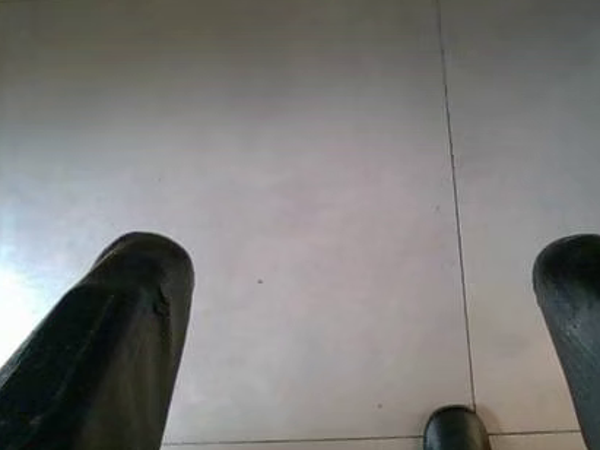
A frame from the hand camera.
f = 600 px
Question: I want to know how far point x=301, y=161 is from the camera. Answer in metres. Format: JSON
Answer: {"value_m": 0.686}

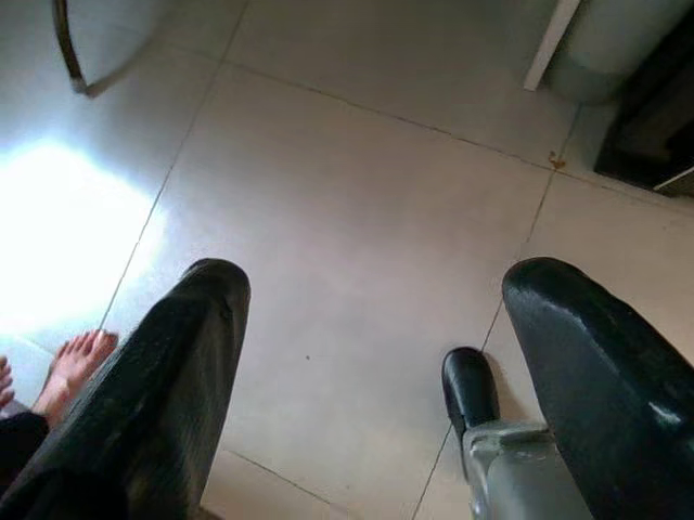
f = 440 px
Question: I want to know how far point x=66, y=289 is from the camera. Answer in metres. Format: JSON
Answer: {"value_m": 0.745}

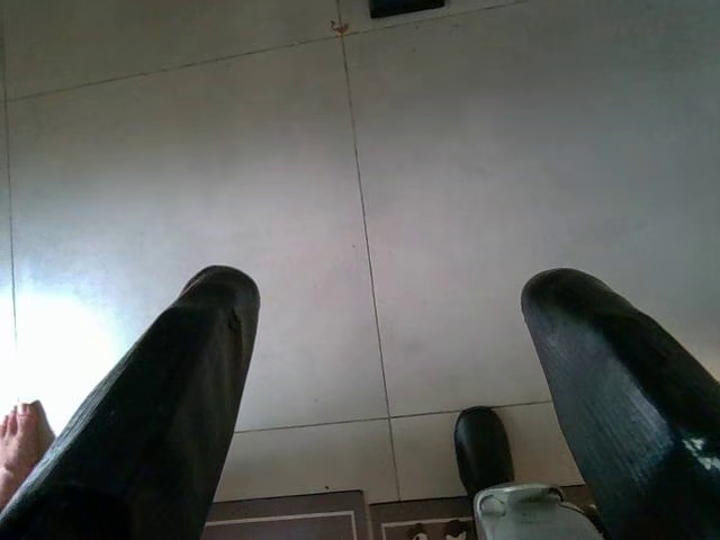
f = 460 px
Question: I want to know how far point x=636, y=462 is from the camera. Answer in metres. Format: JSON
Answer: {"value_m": 0.063}

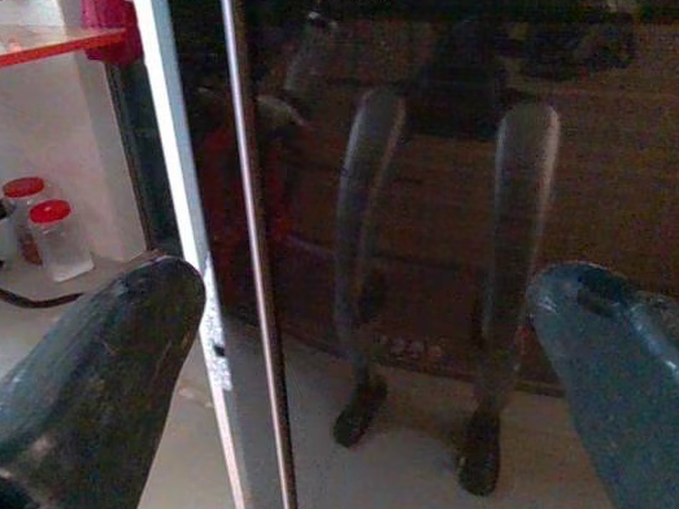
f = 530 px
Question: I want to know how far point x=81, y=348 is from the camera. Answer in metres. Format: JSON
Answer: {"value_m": 0.066}

